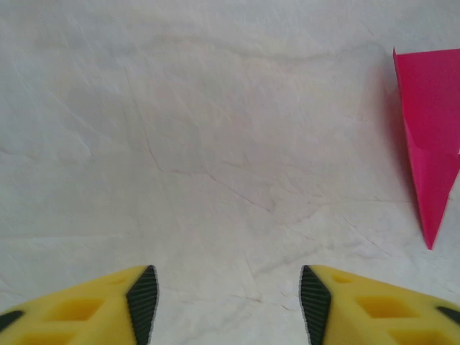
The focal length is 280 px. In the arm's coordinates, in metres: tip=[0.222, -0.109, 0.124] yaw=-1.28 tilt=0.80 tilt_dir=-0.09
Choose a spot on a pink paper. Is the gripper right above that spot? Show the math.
Pink paper: pixel (428, 75)
Going straight down, the gripper lands at: (170, 266)
Error right in the image ≈ 0.238 m
Error up in the image ≈ 0.174 m
Image right, in the arm's axes = (cos(yaw), sin(yaw)) = (cos(-1.28), sin(-1.28)) = (0.287, -0.958)
Image up, in the arm's axes = (-sin(yaw), cos(yaw)) = (0.958, 0.287)
Move = error right · image right + error up · image up = 0.238 · (0.287, -0.958) + 0.174 · (0.958, 0.287) = (0.235, -0.178) m
Target = tip + move = (0.222, -0.109) + (0.235, -0.178) = (0.457, -0.287) m
Distance to move = √(0.235² + (-0.178)²) = 0.295 m
Lined up (within 0.02 m)? 0.295 ≥ 0.02, so no
